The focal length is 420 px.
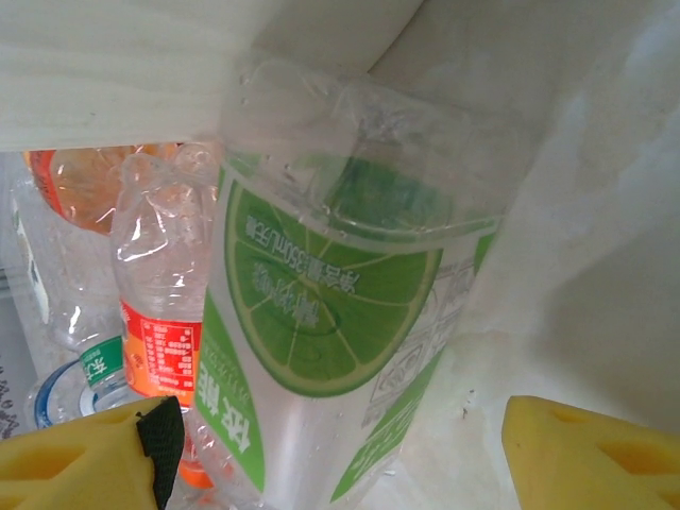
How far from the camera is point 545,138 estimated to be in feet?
0.315

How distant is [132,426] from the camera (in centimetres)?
7.5

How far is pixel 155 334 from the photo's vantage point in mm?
136

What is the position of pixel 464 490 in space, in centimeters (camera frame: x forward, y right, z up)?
(12.8, 3.8, -7.1)

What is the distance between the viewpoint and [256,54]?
92mm

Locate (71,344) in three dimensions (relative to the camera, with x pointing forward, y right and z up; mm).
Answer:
(237, -153, -49)

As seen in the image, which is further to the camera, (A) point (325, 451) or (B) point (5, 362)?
(B) point (5, 362)

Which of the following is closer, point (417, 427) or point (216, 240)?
point (216, 240)

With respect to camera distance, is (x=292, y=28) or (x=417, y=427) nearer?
(x=292, y=28)

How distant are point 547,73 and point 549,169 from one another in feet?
0.070

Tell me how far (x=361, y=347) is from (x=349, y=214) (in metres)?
0.026

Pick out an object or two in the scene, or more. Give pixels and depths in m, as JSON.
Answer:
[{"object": "green bottle", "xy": [329, 319], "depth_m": 0.076}]

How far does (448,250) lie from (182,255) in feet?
0.271

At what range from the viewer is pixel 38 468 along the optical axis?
70mm

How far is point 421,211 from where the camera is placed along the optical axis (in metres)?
0.074

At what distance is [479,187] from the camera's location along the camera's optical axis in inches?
3.73

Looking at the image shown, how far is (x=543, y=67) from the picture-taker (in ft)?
0.307

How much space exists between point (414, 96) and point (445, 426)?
9.8cm
